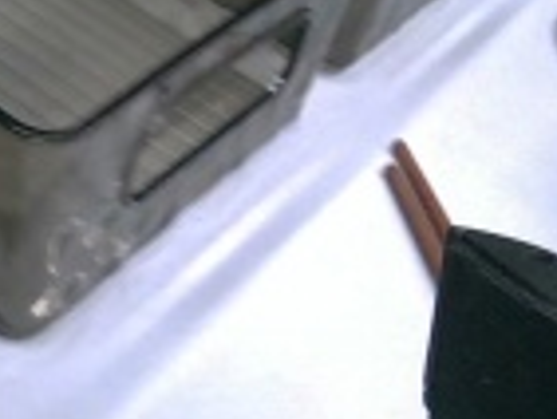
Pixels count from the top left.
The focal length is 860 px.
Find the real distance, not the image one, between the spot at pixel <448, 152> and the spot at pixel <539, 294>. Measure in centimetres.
25.2

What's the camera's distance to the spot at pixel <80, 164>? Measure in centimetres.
18.3

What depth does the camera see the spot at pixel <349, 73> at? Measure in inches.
13.9

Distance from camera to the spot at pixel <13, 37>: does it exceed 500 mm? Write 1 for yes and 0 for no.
0

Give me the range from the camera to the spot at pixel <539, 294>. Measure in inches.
3.5

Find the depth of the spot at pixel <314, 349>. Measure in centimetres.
25.3

